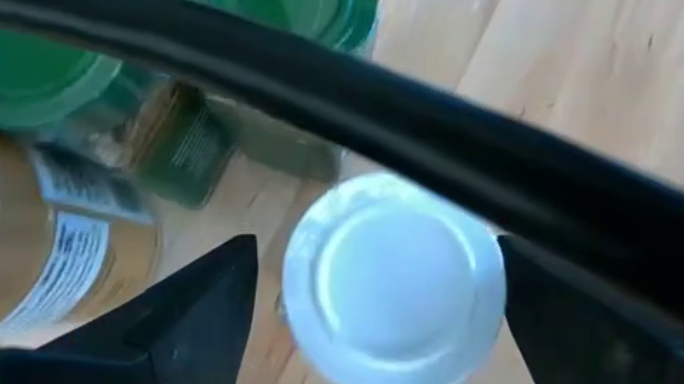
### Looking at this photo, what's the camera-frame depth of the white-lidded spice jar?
approximately 0.086 m

